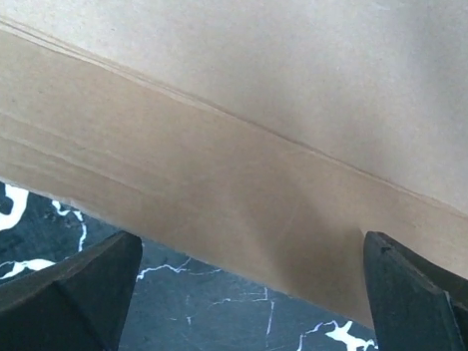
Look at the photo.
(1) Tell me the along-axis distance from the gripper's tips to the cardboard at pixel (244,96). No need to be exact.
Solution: 6 cm along the approach axis.
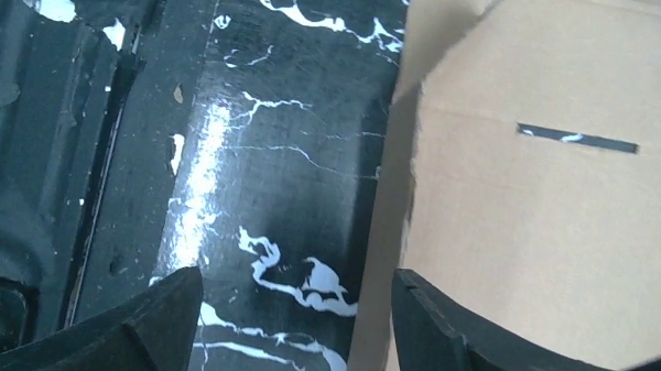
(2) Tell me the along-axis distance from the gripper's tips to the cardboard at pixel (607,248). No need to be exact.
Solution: 5 cm along the approach axis.
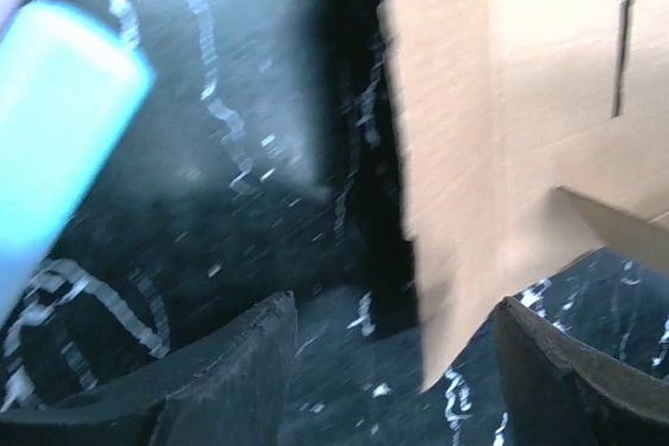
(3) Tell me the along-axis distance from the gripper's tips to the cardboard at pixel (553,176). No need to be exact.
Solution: 7 cm along the approach axis.
